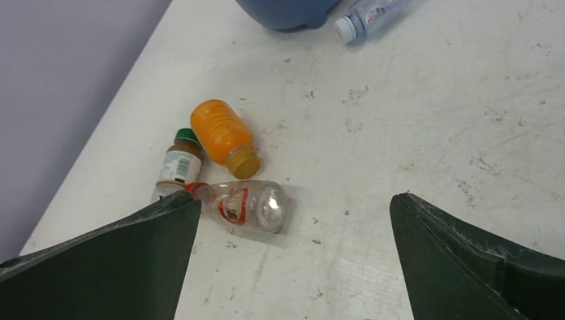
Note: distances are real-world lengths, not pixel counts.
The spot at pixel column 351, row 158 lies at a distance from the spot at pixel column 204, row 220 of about 213 millimeters.
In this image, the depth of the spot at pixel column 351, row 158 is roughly 406 millimeters.
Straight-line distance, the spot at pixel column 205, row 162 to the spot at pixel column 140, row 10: 556 millimeters.
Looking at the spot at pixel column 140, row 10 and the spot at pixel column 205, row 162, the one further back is the spot at pixel column 140, row 10.
